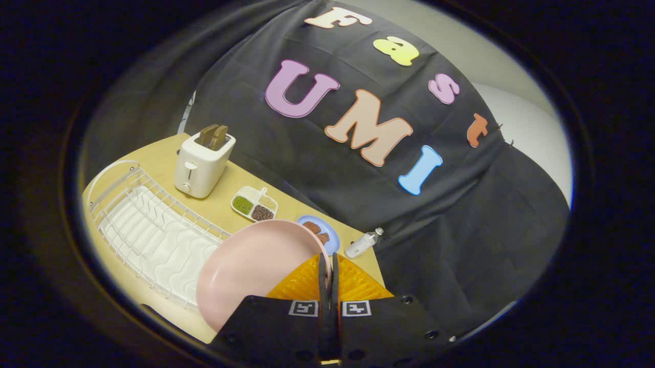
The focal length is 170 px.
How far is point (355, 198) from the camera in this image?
2.974 feet

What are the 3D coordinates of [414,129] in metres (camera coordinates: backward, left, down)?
(-0.726, -0.431, -0.362)

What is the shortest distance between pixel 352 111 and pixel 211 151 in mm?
617

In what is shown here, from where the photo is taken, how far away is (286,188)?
88.7 cm

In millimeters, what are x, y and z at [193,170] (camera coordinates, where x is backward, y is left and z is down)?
(-359, 393, -65)

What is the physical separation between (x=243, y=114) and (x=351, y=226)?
940 millimetres

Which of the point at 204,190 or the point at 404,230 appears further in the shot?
the point at 404,230

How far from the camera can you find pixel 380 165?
821 mm

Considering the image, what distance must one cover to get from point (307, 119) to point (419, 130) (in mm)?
570

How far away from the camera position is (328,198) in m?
0.909

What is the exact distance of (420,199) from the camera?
892 millimetres

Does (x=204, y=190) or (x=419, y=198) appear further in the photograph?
(x=419, y=198)

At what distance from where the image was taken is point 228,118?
67.8 centimetres

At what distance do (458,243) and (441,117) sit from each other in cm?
84.7

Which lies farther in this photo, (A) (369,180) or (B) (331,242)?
(A) (369,180)

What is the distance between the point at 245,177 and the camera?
67.3cm

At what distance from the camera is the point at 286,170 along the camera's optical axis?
0.837m

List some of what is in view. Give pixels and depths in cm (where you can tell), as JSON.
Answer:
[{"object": "light wooden table", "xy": [164, 153]}, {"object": "white toaster", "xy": [202, 163], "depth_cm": 35.9}, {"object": "small clear bottle", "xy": [363, 244]}, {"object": "pink plate", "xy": [256, 271]}, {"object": "white wire dish rack", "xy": [148, 224]}, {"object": "orange ribbed basket", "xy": [348, 283], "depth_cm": 8.9}]
